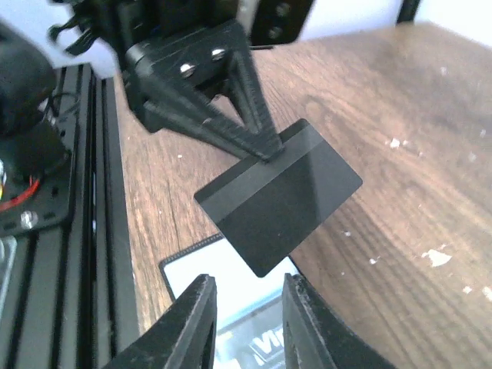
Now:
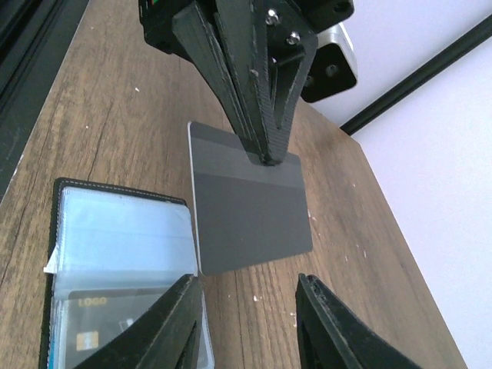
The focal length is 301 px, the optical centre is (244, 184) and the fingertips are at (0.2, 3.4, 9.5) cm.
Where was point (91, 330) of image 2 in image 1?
[230, 359]
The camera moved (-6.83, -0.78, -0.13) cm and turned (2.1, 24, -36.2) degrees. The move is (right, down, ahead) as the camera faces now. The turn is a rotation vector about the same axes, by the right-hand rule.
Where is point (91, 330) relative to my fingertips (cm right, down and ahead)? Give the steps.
In image 1: (230, 359)
Lens distortion: small
Without the rotation = (230, 359) rotated by (-2.1, -24, 36.2) degrees = (-37, 315)
Parallax in x = -37 - 91 = -128 px
Pixels from centre = -37 - 244 = -281 px
Depth = (focal length * move right - pixels from centre * move ahead) / parallax = (301 * (-6.83) - (-281) * (-0.13)) / (-128) = (-2055.83 - 36.53) / (-128) = -2092.36 / (-128) = 16.3 cm
Right of the camera: about -8.3 cm
Down from the camera: about 8.1 cm
Offset = (right, down, depth) - fingertips = (-8.3, 8.1, 16.3) - (0.2, 3.4, 9.5) = (-8.5, 4.7, 6.8) cm
Between the fingers? no
